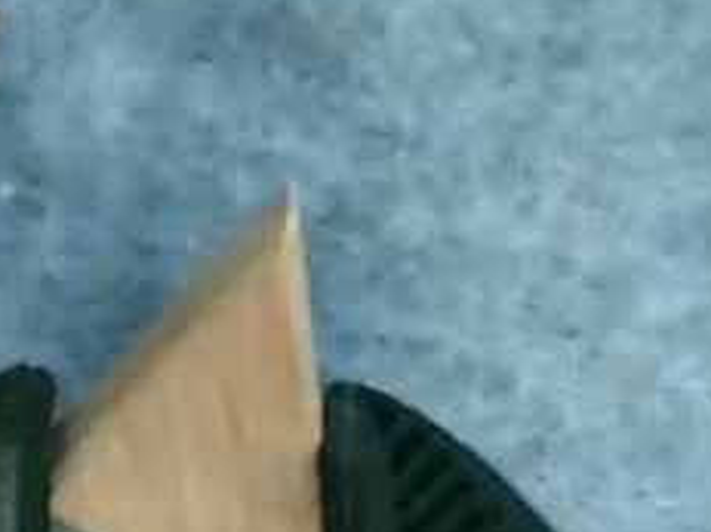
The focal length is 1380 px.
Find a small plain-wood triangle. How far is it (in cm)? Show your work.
Location: (195, 450)
Edges: (61, 464), (320, 433)
Size in the image = √((320 - 61)² + (464 - 433)²) = 261 px
True size ≈ 2.1 cm
Depth = focal length × true size / size in the image = 1380 × 2.1 / 261 = 11.1 cm
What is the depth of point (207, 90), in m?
0.117
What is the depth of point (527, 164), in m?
0.119
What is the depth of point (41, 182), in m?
0.119
